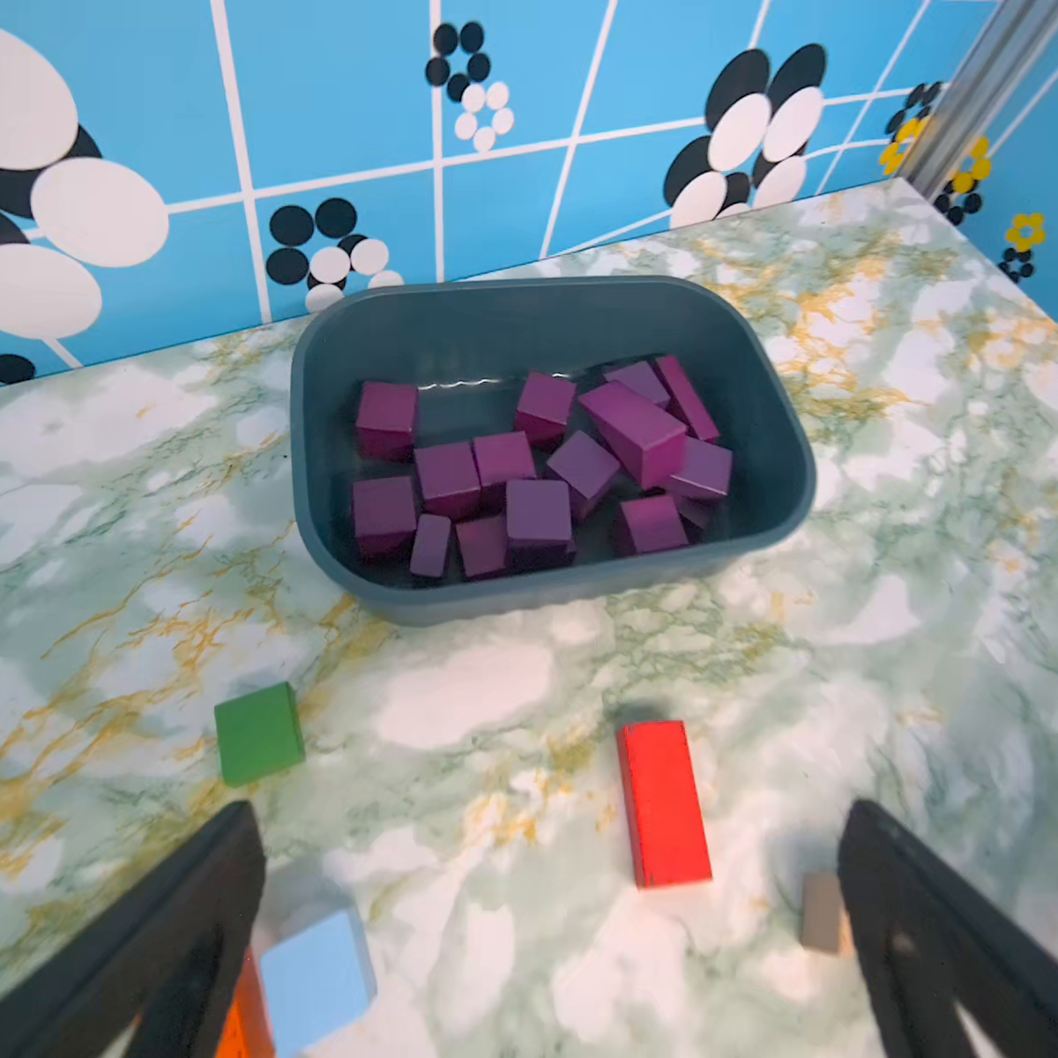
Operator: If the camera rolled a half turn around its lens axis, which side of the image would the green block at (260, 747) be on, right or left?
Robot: right
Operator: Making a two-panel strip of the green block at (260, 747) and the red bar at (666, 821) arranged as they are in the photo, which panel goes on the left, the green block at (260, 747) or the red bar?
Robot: the green block
